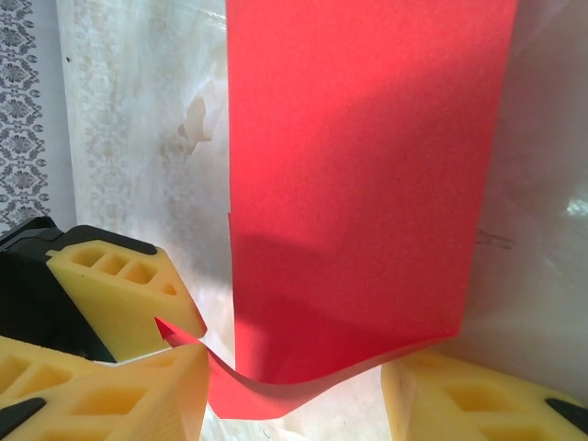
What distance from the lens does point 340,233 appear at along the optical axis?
8.8cm

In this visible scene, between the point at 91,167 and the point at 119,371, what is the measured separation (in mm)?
437

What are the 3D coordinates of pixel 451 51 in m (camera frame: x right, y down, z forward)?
(0.030, -0.033, 0.069)

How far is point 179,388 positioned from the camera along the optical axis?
7.2 cm

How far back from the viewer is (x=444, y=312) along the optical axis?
8.1 cm

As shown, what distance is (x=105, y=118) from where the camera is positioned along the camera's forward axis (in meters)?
0.36

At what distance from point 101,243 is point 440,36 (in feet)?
0.43

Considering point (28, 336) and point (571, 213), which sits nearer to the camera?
point (571, 213)

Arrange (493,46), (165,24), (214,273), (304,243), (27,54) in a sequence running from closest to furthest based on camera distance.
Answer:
1. (493,46)
2. (304,243)
3. (214,273)
4. (165,24)
5. (27,54)

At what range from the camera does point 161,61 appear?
22.9 centimetres

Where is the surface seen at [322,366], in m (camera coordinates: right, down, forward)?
(0.008, 0.040, 0.101)

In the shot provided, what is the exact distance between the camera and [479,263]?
0.08 meters

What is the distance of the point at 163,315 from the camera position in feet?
0.40

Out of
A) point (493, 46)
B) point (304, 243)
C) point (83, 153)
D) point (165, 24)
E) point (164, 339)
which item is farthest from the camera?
point (83, 153)

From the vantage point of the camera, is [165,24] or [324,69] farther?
[165,24]

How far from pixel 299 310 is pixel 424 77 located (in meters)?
0.07

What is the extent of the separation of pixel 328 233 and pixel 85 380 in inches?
2.37

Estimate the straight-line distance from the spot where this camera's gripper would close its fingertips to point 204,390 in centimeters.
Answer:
2.4

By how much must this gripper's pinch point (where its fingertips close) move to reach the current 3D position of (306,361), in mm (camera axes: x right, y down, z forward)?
(3, 4, 11)

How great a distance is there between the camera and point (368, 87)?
0.251 feet

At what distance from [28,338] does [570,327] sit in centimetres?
17.1

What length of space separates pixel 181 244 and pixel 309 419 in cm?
13.1

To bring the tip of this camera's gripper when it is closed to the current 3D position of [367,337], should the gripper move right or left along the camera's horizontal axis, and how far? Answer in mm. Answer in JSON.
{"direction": "right", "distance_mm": 18}

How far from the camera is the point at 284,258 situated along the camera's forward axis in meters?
0.10

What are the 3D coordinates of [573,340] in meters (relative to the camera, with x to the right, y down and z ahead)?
(0.054, 0.022, 0.068)

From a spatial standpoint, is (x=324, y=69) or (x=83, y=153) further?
(x=83, y=153)

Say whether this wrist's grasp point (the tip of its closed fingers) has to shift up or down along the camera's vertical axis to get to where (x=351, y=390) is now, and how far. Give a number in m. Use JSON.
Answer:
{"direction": "down", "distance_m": 0.019}
